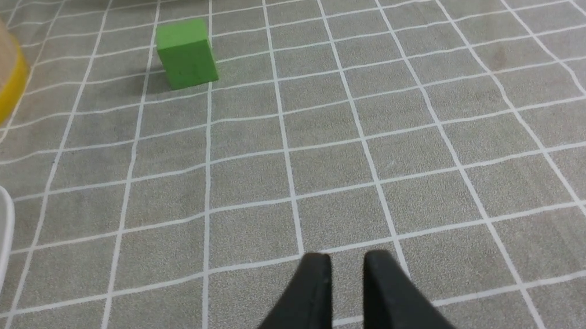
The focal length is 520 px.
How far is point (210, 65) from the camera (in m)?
0.39
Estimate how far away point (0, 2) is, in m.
0.55
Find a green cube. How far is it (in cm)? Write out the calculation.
Position in the image: (185, 50)
Endpoints: (177, 23), (193, 85)
Size in pixels = √((193 - 177)² + (85 - 23)²) = 64 px
Physical size ≈ 4.8 cm
Distance from the camera = focal length · physical size / size in pixels = 520 · 4.8 / 64 = 39.0 cm
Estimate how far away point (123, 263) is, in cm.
27.8
